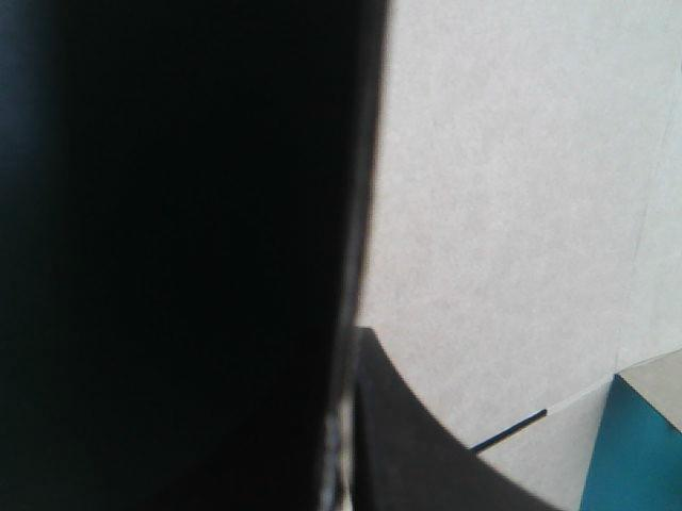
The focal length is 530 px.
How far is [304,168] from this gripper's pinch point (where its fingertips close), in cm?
4.7

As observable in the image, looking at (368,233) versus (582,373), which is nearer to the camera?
(368,233)

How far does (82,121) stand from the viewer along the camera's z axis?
94mm

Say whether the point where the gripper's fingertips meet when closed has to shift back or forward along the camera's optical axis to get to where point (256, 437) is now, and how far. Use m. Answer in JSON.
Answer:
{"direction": "back", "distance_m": 0.045}

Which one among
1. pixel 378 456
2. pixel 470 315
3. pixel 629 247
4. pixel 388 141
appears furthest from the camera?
pixel 629 247

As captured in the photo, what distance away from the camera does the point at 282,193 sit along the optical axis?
0.401ft

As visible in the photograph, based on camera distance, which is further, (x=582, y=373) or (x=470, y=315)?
(x=582, y=373)

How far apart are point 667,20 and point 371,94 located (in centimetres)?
15.0

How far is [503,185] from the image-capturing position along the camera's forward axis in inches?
6.78

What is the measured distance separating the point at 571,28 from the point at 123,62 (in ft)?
0.46

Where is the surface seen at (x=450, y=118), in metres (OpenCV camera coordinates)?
(0.032, -0.031, 0.149)

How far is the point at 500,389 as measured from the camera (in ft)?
0.68

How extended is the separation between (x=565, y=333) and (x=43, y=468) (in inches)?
7.71

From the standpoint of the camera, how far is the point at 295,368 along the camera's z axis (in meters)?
0.10

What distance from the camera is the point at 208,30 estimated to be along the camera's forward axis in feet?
0.34

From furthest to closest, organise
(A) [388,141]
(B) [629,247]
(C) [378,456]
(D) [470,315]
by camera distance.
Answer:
1. (B) [629,247]
2. (D) [470,315]
3. (A) [388,141]
4. (C) [378,456]

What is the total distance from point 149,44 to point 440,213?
0.09 metres

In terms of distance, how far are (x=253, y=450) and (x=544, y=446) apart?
21.2 cm

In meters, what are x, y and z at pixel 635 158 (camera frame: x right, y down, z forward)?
(0.123, -0.029, 0.219)

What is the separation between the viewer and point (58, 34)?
3.46 inches

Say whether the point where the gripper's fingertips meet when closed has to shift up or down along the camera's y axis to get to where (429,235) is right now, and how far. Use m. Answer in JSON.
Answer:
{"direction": "up", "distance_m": 0.030}

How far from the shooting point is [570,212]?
201mm

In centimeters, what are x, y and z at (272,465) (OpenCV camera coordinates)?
(-0.8, 3.0, 6.7)

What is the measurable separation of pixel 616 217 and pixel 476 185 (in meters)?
0.10

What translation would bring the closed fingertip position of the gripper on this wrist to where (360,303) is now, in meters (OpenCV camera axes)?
(0.005, -0.010, 0.028)

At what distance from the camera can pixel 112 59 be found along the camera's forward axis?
0.09 metres

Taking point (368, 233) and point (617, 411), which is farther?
point (617, 411)
